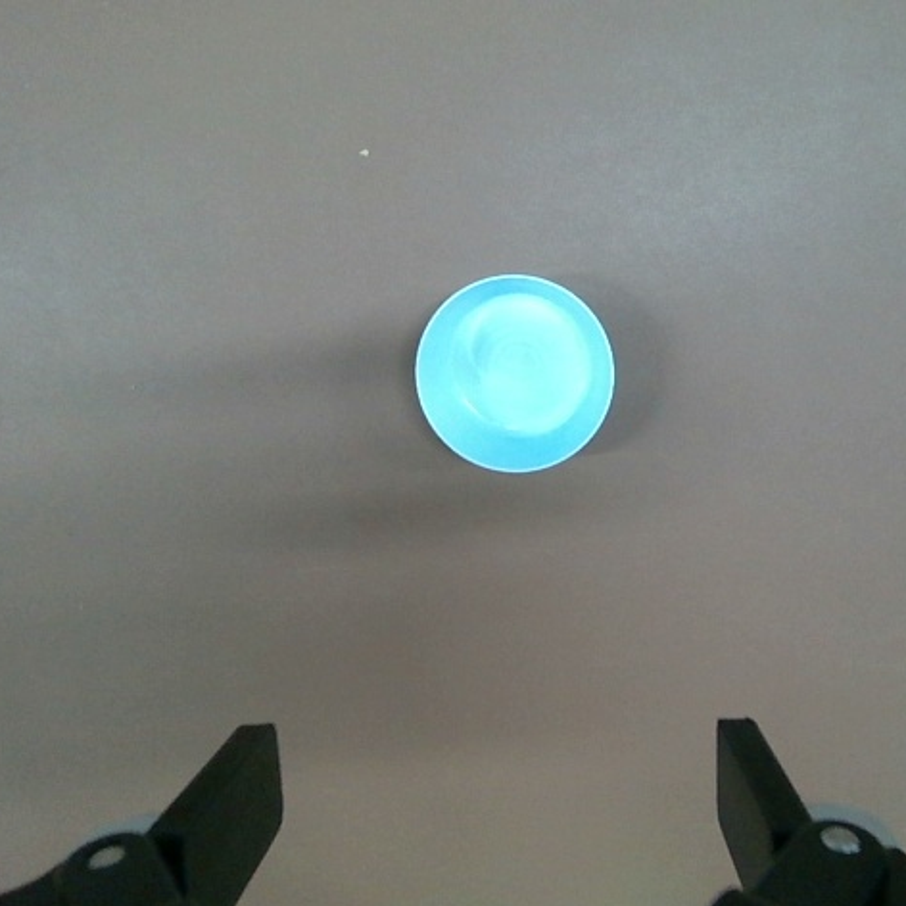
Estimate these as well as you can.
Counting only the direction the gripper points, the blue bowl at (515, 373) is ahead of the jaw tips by 337 millimetres.
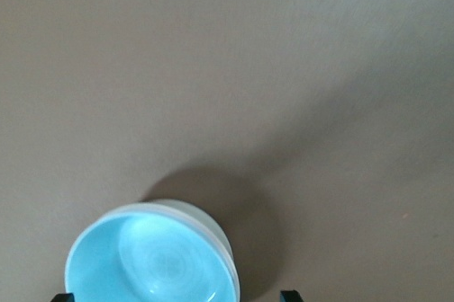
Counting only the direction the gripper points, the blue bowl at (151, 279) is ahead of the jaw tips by 101 millimetres.
